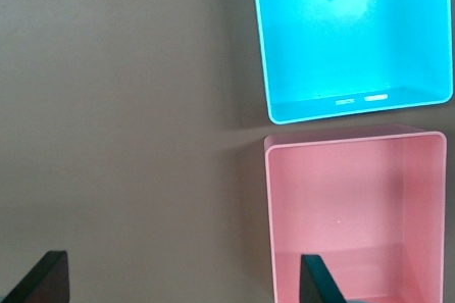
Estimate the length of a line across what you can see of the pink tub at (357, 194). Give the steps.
True size ≈ 25.4 cm
Edge pixels: (271, 243), (443, 232)
Size in pixels = sqrt((443 - 271)^2 + (243 - 232)^2) = 172 px
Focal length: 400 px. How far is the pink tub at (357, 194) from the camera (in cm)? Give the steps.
Depth = focal length * true size / size in pixels = 400 * 25.4 / 172 = 59.1 cm
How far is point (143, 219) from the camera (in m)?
0.65
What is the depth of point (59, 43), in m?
0.60
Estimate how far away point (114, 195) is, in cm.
64.4
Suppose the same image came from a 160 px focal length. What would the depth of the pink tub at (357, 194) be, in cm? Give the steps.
Depth = focal length * true size / size in pixels = 160 * 25.4 / 172 = 23.6 cm
